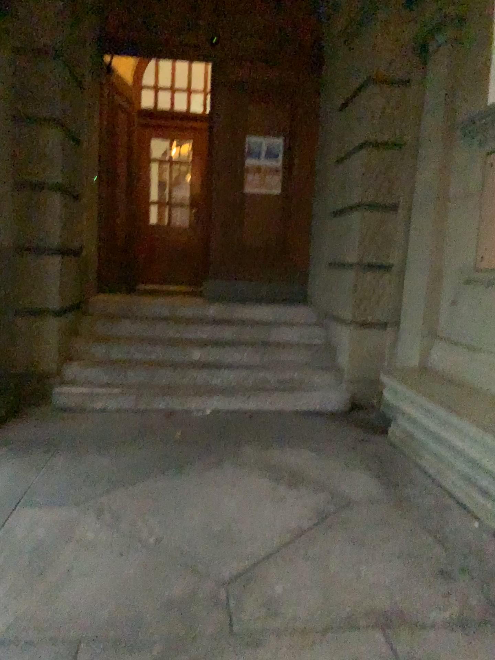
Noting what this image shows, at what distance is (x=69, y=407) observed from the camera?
164 inches

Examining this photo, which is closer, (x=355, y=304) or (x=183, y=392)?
(x=183, y=392)

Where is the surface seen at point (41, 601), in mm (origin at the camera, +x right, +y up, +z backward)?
(-715, -968, -1902)

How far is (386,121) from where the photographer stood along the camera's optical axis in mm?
4594

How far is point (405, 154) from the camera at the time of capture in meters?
4.63

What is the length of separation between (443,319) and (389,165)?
148cm

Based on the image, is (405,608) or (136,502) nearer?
(405,608)

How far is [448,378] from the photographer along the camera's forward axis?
361 cm

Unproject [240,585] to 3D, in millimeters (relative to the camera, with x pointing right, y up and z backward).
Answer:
(-25, -977, -2033)

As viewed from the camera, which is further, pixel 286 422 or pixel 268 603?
pixel 286 422

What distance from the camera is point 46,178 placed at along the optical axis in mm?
4355

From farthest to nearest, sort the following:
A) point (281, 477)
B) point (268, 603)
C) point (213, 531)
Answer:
point (281, 477)
point (213, 531)
point (268, 603)

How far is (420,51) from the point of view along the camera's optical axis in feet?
14.6

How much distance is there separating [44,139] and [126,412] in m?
2.26

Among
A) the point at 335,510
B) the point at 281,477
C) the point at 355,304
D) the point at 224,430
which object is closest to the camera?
the point at 335,510

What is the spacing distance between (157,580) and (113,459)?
1272mm

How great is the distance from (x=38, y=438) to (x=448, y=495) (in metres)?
2.50

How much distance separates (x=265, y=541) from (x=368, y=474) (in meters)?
1.01

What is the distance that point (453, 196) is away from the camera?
13.3ft

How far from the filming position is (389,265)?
4.72 meters

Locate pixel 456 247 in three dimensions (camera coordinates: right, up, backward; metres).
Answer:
(1.54, 0.55, -4.00)

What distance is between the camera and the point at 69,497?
8.87 ft

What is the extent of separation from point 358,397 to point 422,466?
1.55 m
